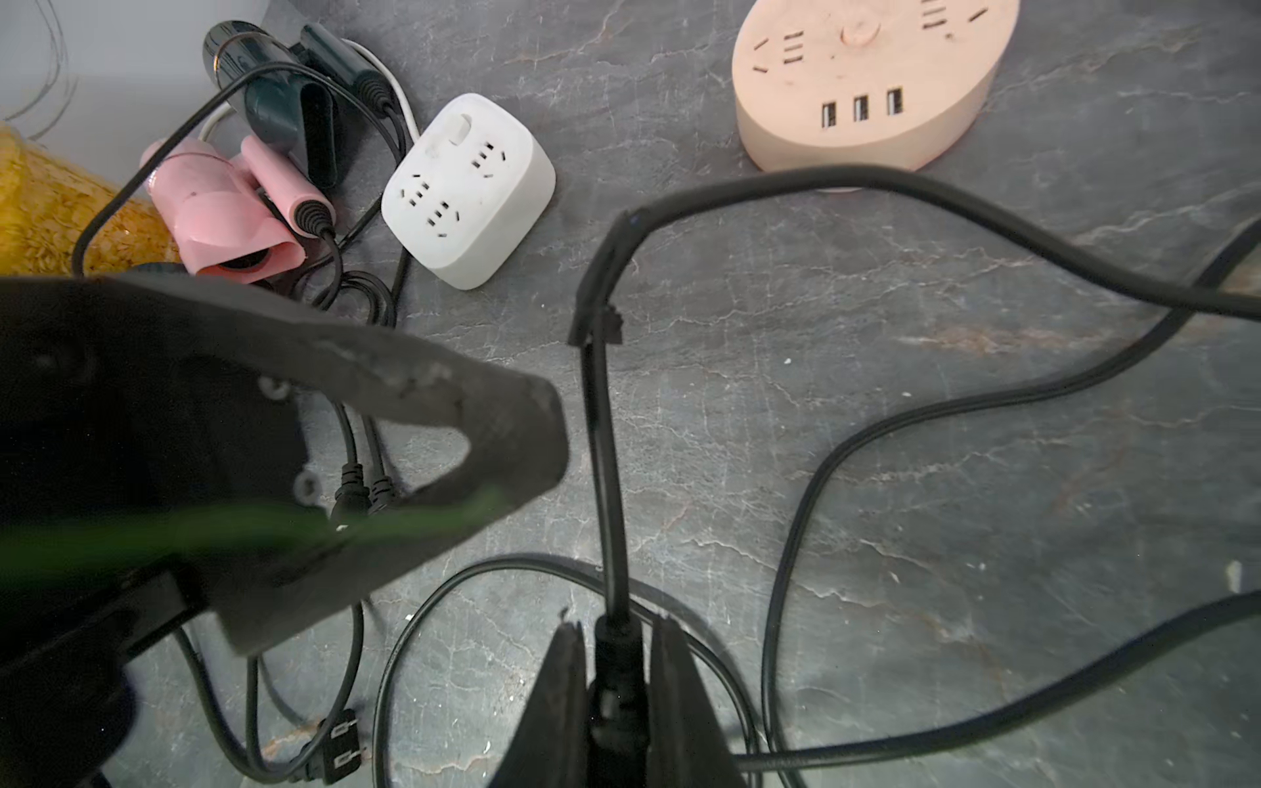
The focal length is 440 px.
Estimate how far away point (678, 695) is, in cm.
7.0
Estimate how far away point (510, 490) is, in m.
0.069
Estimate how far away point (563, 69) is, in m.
0.295
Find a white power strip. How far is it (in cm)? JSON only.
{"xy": [470, 191], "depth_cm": 25.7}
